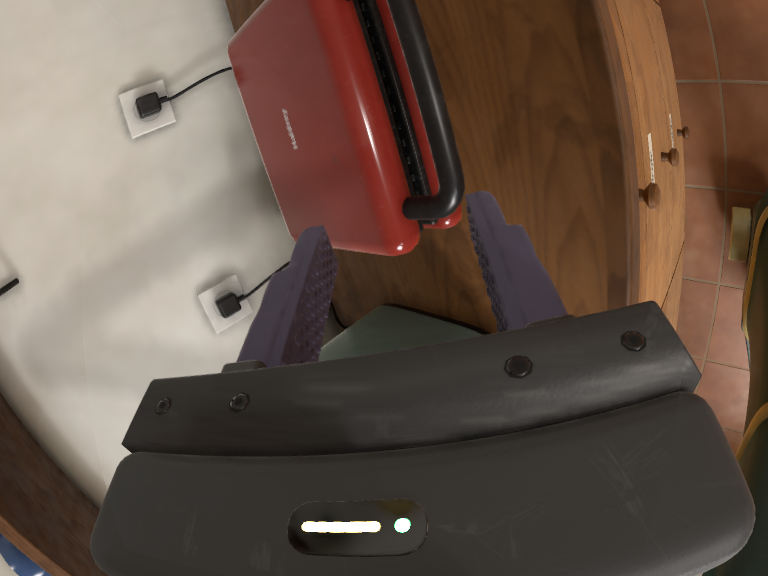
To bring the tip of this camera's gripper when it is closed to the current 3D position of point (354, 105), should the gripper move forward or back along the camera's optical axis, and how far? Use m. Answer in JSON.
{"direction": "forward", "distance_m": 0.146}

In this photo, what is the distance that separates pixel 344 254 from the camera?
668 mm

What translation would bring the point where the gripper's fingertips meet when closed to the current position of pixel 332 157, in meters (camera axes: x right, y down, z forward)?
(-0.054, -0.100, 0.195)

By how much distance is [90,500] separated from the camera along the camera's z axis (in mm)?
514

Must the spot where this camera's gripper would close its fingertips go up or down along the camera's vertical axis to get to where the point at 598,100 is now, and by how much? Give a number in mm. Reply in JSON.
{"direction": "up", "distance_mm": 127}

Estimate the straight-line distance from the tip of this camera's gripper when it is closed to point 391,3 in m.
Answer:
0.21

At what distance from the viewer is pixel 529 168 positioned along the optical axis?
33.2 cm

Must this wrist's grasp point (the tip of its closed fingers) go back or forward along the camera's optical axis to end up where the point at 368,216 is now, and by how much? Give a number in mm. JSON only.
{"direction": "forward", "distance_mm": 200}

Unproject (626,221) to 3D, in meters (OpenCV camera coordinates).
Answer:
(0.209, -0.057, 0.283)

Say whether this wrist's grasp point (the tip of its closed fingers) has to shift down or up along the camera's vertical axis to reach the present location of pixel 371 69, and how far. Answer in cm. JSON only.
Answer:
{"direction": "up", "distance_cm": 16.6}

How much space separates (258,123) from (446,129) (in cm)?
25.9

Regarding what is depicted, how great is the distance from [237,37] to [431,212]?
0.32 m

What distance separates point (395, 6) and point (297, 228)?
30.0 cm

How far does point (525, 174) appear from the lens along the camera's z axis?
0.34 meters

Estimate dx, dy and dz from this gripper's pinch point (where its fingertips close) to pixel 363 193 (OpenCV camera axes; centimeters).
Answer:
(-2.4, -6.2, 18.8)

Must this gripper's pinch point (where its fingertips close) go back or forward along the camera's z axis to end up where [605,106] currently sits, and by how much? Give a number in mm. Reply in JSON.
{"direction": "forward", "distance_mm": 96}

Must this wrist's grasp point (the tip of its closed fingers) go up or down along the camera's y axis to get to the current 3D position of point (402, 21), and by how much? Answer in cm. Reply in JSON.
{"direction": "up", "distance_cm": 17.5}

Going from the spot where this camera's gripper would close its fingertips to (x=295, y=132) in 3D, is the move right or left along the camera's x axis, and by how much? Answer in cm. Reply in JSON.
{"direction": "left", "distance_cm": 9.8}

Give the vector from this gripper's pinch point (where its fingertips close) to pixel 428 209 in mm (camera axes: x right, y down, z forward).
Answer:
(32, -44, 170)

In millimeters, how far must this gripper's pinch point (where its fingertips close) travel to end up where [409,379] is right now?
96
